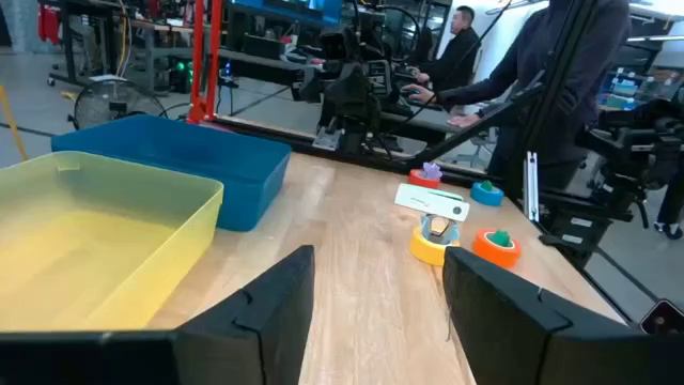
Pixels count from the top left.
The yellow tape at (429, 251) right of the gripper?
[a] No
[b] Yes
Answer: [b] Yes
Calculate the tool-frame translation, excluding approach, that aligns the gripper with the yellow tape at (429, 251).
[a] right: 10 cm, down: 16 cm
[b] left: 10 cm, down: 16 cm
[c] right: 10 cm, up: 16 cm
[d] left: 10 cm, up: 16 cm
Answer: [a] right: 10 cm, down: 16 cm
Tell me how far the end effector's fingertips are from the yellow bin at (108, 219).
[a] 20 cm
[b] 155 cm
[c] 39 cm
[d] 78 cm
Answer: [c] 39 cm
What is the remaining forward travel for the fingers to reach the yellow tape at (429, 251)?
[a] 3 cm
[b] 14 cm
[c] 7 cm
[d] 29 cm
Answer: [d] 29 cm
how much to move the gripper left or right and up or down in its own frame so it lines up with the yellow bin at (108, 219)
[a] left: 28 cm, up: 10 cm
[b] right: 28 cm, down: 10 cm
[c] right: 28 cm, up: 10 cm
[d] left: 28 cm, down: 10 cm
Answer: [d] left: 28 cm, down: 10 cm
